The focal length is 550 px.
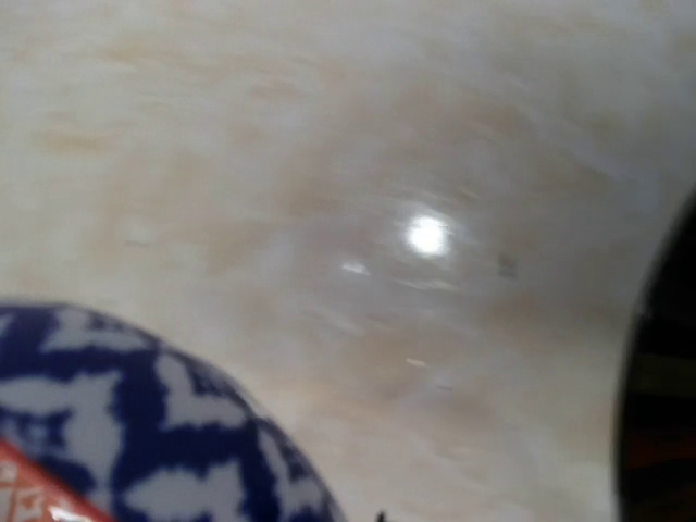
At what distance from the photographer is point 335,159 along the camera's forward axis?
219 millimetres

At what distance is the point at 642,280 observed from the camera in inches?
6.91

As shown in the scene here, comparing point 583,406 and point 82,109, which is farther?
point 82,109

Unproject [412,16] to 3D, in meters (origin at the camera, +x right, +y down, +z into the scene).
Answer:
(0.029, -0.100, 0.216)

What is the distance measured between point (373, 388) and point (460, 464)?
0.042 meters

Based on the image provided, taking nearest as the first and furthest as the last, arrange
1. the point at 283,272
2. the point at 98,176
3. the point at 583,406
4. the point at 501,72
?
1. the point at 583,406
2. the point at 501,72
3. the point at 283,272
4. the point at 98,176

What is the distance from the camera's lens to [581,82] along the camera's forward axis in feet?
0.623

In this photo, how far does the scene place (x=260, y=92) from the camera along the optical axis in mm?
235

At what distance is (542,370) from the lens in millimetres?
184

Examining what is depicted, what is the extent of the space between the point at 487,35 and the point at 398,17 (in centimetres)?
3.8

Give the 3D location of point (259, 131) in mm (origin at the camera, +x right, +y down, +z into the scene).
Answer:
(-36, -56, 233)

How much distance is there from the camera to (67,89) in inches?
10.99

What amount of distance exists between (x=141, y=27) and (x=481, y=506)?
0.271 m

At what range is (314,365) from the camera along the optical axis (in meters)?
0.212

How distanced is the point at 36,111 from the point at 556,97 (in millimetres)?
271

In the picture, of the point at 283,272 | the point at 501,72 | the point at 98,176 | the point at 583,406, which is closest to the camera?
the point at 583,406

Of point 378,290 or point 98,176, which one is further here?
point 98,176

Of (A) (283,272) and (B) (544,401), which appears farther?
(A) (283,272)

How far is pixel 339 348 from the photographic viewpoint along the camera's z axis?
0.687 ft

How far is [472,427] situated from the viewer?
0.621 feet

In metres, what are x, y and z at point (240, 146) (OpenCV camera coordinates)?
(-0.044, -0.050, 0.235)

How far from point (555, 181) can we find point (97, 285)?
20.8 cm

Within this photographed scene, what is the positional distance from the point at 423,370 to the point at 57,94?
24.5 cm
